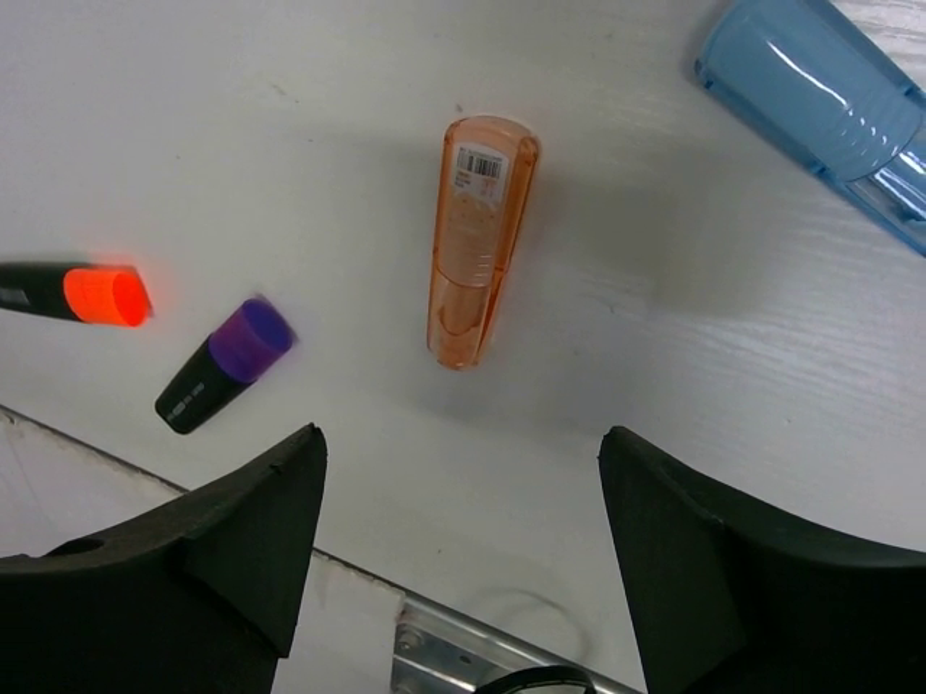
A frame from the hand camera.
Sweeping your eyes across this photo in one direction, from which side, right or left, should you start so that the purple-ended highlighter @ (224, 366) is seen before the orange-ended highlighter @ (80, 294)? Right.
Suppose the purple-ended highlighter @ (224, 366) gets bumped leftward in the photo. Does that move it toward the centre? No.
